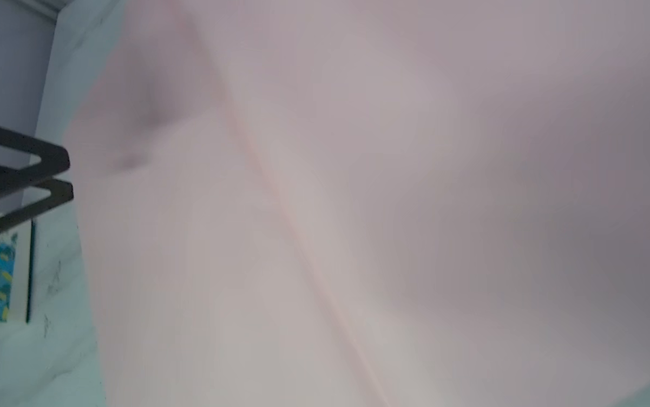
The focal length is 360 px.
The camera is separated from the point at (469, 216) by 191 millimeters.
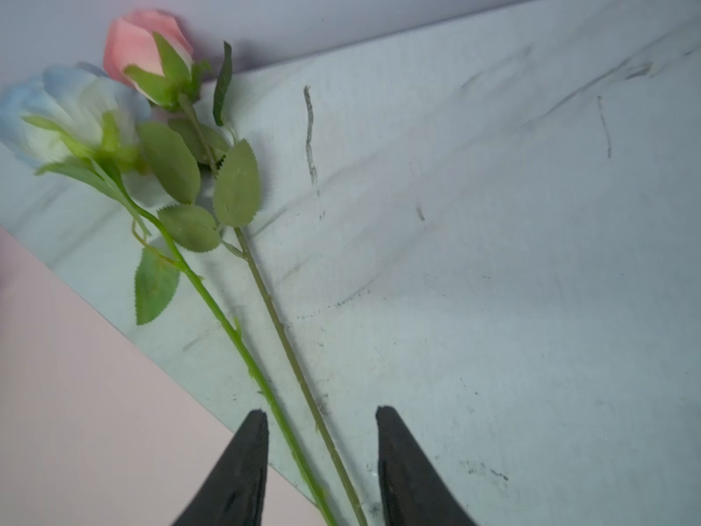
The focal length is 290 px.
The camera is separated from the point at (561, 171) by 181 millimeters.
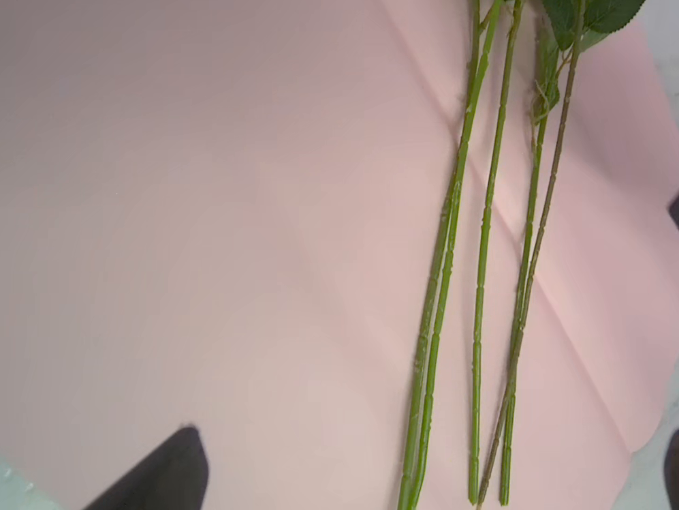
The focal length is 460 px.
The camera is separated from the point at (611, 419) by 384 millimeters.
